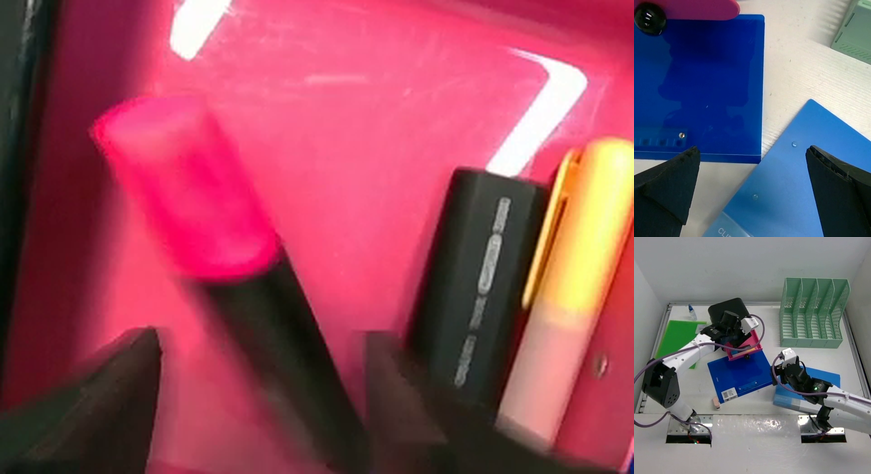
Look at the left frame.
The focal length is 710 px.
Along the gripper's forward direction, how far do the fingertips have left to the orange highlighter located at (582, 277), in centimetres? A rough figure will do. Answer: 2 centimetres
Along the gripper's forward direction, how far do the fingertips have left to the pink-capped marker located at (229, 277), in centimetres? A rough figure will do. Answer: 1 centimetre
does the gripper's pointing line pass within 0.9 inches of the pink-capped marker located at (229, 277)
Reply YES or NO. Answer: YES
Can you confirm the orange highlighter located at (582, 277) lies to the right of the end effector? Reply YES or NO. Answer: YES
